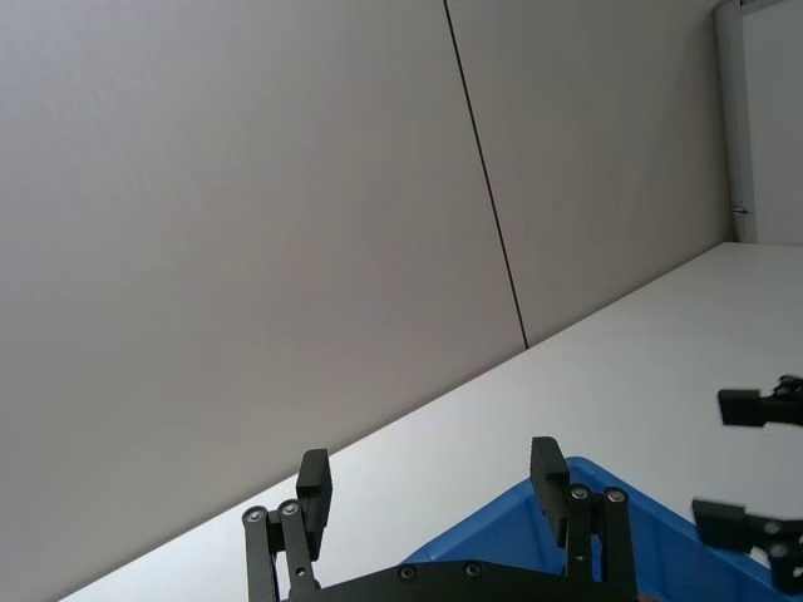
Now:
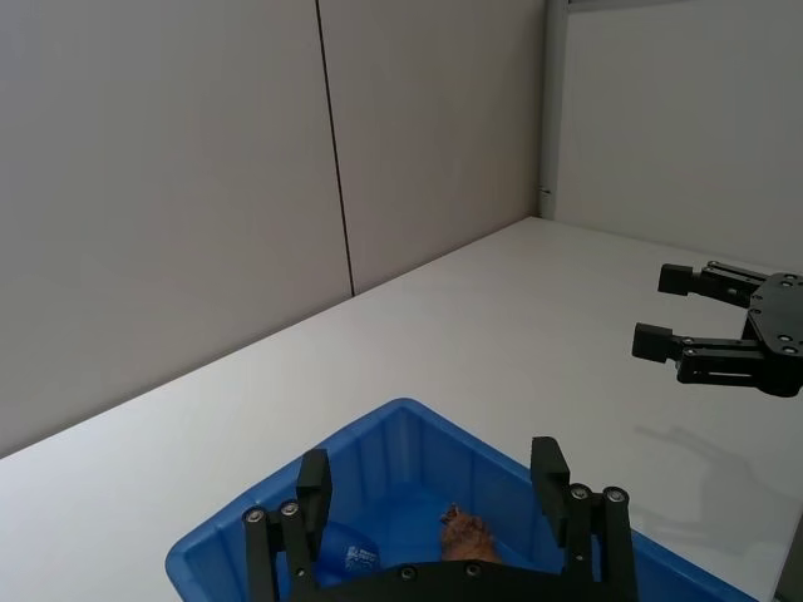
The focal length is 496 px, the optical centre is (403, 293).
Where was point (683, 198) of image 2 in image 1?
out of view
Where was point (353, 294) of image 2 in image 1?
[526, 346]
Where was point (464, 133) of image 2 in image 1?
[631, 168]
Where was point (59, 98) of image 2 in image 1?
[267, 211]
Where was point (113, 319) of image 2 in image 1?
[315, 383]
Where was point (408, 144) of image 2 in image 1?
[569, 191]
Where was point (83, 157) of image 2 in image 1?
[285, 253]
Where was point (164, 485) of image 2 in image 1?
[360, 534]
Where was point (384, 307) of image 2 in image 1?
[560, 358]
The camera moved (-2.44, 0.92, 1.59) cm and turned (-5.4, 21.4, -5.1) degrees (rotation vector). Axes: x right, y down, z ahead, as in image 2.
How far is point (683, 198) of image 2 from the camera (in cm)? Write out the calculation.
In image 1: out of view, so can't triangulate
Depth by eye ≈ 71.5 cm
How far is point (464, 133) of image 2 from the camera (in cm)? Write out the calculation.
In image 1: (631, 168)
Lens distortion: small
With the camera's turn undone = (631, 168) rotated by (5.4, -21.4, 5.1) degrees = (446, 143)
Parallax in x = 446 - 464 = -18 px
Pixels from centre = 446 - 403 = 43 px
Depth = (focal length × move right - pixels from centre × move ahead) / parallax = (496 × (-2.44) - 43 × 1.59) / (-18) = (-1210.24 - 68.37) / (-18) = -1278.61 / (-18) = 71.0 cm
